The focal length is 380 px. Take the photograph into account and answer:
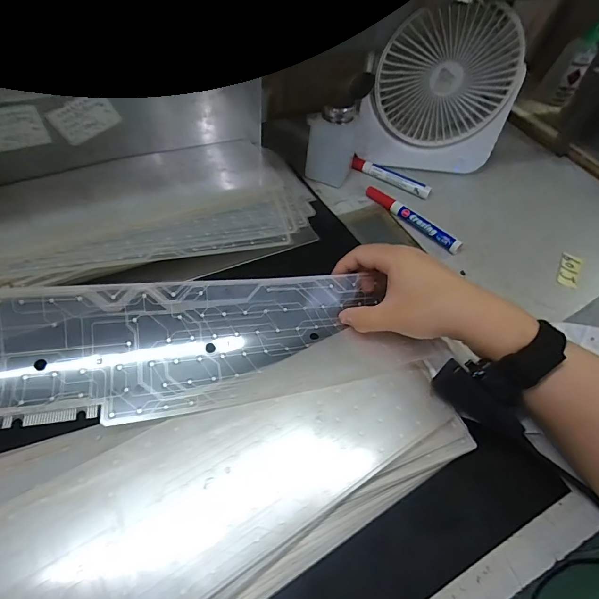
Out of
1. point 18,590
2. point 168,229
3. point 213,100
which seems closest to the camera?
point 18,590

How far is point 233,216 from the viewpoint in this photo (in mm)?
396

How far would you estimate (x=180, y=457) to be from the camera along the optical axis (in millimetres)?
270

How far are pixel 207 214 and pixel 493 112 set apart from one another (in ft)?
1.271

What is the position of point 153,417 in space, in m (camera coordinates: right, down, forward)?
(-0.110, 0.089, 0.283)

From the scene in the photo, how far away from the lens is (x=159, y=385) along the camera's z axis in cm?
29.6

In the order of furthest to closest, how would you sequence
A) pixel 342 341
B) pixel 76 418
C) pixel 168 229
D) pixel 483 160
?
pixel 483 160 → pixel 168 229 → pixel 342 341 → pixel 76 418

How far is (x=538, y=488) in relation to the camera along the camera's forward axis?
0.289 meters

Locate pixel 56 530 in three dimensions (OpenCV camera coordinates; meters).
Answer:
(-0.154, 0.147, 0.239)

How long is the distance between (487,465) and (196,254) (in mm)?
309

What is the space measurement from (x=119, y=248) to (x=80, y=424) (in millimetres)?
163

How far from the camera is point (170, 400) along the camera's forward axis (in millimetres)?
291

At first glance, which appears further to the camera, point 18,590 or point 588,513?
point 588,513

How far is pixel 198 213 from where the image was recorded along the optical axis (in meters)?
0.390

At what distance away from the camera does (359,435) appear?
0.287 metres

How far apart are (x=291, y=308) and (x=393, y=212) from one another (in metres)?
0.218

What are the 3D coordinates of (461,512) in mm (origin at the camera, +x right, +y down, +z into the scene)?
(119, 157, 277)

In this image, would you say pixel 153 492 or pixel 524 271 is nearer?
pixel 153 492

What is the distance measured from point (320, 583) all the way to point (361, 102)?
0.505 m

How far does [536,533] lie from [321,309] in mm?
238

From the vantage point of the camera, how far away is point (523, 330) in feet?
0.909

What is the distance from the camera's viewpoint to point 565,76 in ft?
2.300

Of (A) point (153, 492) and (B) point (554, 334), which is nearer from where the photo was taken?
(A) point (153, 492)
